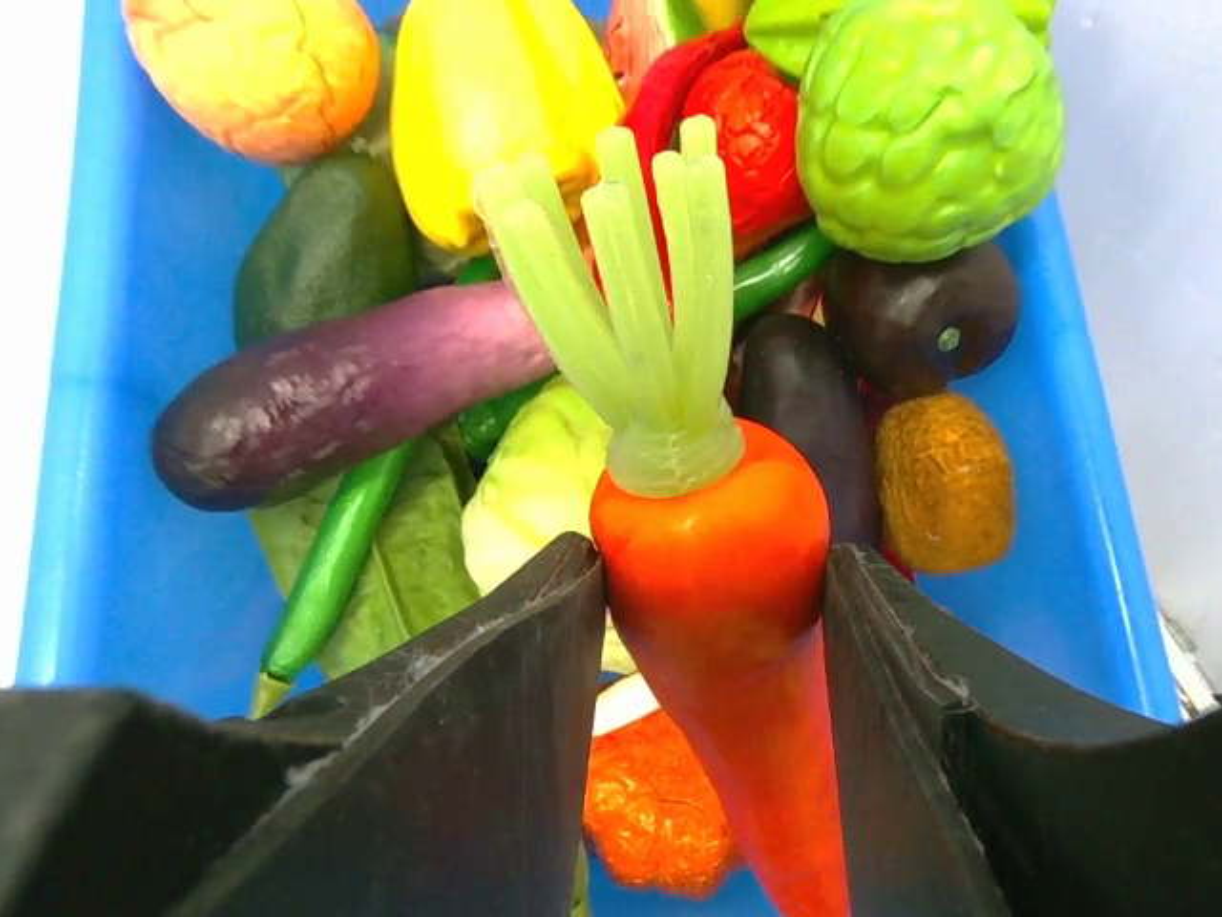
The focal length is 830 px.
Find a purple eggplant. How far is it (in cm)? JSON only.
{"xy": [342, 386], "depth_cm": 23.2}
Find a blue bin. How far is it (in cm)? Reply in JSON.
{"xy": [151, 602], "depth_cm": 22.4}
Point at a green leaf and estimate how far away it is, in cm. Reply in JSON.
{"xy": [415, 587], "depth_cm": 26.7}
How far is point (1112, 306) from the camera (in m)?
0.366
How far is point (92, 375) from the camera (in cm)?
21.9
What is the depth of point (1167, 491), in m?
0.388
